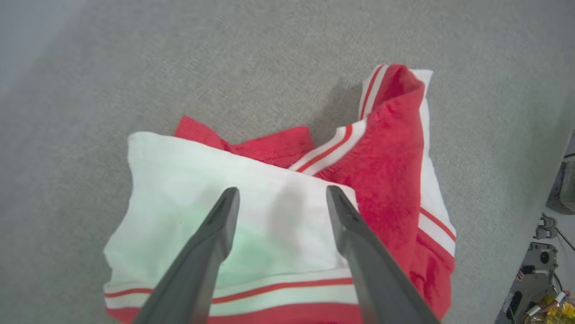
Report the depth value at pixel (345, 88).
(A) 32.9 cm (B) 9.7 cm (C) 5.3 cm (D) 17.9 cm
(D) 17.9 cm
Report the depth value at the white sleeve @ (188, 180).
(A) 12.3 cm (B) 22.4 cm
(A) 12.3 cm
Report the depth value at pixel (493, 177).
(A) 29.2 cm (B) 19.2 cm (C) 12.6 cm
(B) 19.2 cm
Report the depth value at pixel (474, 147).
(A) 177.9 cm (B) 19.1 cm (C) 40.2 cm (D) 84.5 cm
(B) 19.1 cm
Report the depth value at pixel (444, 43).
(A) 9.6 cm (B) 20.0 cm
(B) 20.0 cm
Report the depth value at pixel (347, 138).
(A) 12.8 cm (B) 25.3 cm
(A) 12.8 cm
